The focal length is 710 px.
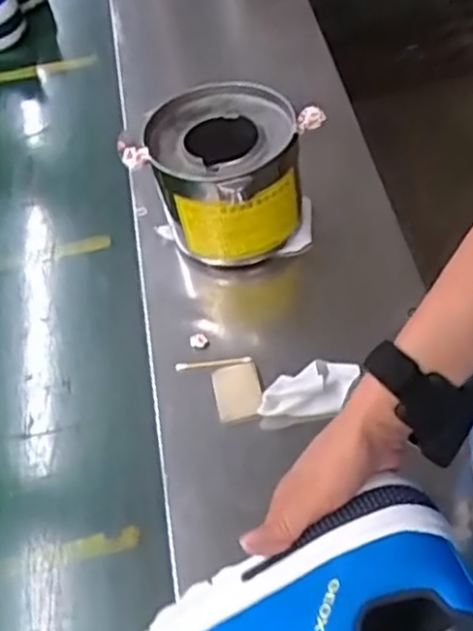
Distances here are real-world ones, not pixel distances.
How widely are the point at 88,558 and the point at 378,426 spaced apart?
0.290m

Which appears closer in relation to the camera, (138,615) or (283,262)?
(138,615)

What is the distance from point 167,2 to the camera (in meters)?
1.334

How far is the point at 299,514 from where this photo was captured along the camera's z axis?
402 millimetres

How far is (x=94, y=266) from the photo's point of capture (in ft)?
2.566

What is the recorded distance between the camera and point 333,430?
1.361 ft

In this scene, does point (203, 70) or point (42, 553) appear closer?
point (42, 553)

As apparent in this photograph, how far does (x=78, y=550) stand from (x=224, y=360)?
204mm

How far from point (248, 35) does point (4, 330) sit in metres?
1.031

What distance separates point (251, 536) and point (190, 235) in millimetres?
367

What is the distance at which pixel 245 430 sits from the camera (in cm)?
60.5

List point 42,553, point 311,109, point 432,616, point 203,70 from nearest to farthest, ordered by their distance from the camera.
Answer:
point 432,616, point 42,553, point 311,109, point 203,70

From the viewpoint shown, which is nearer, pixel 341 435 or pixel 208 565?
pixel 341 435

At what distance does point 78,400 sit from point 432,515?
390 millimetres

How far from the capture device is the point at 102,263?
0.789 meters

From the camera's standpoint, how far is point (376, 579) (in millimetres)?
367

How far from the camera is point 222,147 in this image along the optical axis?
68.5 centimetres

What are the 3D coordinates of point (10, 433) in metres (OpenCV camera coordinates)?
(-0.204, 0.109, 0.657)

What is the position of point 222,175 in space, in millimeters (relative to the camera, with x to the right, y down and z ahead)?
(-10, -119, 634)

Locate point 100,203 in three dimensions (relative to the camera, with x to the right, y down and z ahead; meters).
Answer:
(-0.158, -0.129, 0.873)

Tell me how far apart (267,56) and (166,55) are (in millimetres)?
295

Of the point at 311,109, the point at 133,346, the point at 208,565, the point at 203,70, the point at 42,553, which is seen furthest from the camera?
the point at 203,70

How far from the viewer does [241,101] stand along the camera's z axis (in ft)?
2.322
